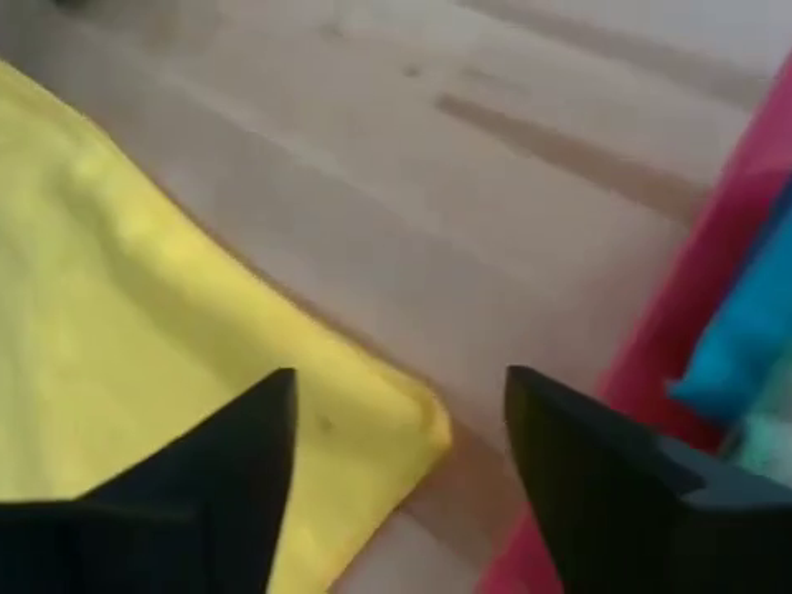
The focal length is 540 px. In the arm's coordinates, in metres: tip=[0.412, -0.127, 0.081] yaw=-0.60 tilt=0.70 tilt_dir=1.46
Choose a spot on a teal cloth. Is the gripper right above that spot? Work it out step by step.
Teal cloth: pixel (787, 281)
Where the gripper would land: (477, 408)
Error right in the picture ~ 0.089 m
Error up in the picture ~ 0.032 m
Picture right, in the arm's axes = (cos(yaw), sin(yaw)) = (cos(-0.60), sin(-0.60)) = (0.825, -0.565)
Picture up, in the arm's axes = (-sin(yaw), cos(yaw)) = (0.565, 0.825)
Move = error right * picture right + error up * picture up = 0.089 * (0.825, -0.565) + 0.032 * (0.565, 0.825) = (0.092, -0.024) m
Goal = tip + move = (0.412, -0.127) + (0.092, -0.024) = (0.504, -0.151) m
Distance to move = sqrt(0.092**2 + (-0.024)**2) = 0.095 m
Lined up (within 0.02 m)? 0.095 >= 0.02, so no
